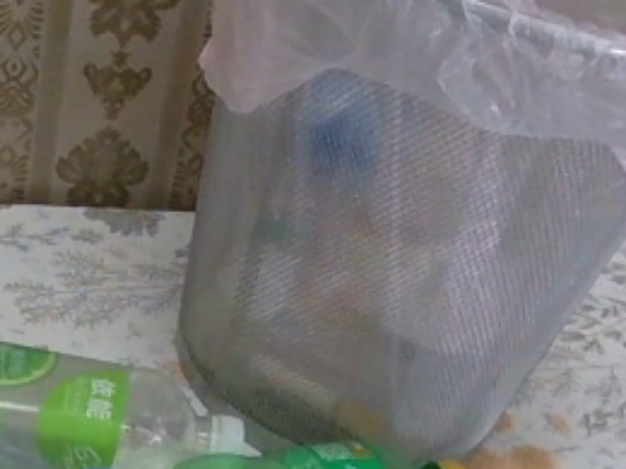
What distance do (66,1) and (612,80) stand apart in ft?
1.23

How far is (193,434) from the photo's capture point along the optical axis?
467mm

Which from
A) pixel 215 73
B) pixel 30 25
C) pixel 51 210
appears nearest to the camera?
pixel 215 73

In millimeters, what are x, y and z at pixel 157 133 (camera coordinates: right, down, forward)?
(-115, -74, 689)

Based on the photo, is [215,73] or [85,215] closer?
[215,73]

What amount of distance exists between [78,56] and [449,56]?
1.135 feet

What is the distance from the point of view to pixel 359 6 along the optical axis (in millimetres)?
364

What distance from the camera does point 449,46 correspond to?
0.36 metres

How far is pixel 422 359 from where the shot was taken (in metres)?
0.47

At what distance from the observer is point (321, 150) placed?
409mm

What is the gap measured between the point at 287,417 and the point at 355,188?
0.16 metres

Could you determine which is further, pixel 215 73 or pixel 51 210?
pixel 51 210

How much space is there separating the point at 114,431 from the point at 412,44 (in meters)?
0.23

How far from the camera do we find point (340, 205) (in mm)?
425

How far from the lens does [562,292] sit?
1.544ft

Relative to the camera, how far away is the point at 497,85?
0.37 metres

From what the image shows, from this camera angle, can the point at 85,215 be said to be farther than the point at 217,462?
Yes

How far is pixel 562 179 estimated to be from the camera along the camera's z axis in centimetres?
40.7

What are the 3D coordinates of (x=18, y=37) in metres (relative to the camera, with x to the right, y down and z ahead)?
(-0.193, -0.129, 0.610)

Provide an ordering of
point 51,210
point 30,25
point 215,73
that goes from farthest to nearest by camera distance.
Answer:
point 51,210
point 30,25
point 215,73

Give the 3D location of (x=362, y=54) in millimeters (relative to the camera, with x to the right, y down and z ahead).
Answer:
(18, -69, 371)

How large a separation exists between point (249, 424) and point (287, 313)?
86mm

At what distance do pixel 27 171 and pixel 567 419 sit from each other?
413 millimetres
